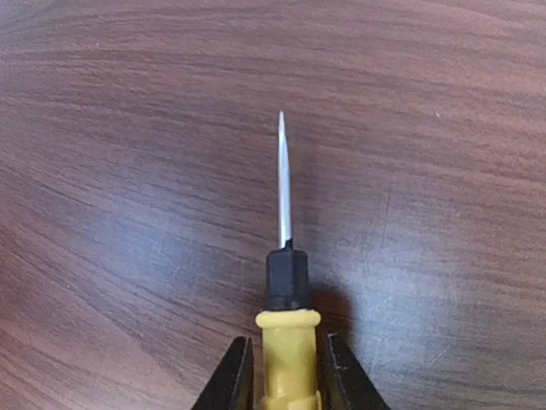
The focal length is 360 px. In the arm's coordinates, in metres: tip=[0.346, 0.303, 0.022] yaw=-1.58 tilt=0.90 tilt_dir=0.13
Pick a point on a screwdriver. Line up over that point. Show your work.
Screwdriver: pixel (287, 322)
Going straight down, the gripper lands at: (287, 352)
Offset right in the image: about 0.002 m
Offset up in the image: about 0.008 m
Image right, in the arm's axes = (cos(yaw), sin(yaw)) = (cos(-1.58), sin(-1.58)) = (-0.009, -1.000)
Image up, in the arm's axes = (-sin(yaw), cos(yaw)) = (1.000, -0.009)
Move = offset right * image right + offset up * image up = 0.002 * (-0.009, -1.000) + 0.008 * (1.000, -0.009) = (0.008, -0.002) m
New position = tip + move = (0.346, 0.303) + (0.008, -0.002) = (0.354, 0.301) m
Length of the move = sqrt(0.008^2 + (-0.002)^2) = 0.008 m
Lined up already (within 0.02 m)? 0.008 < 0.02, so yes
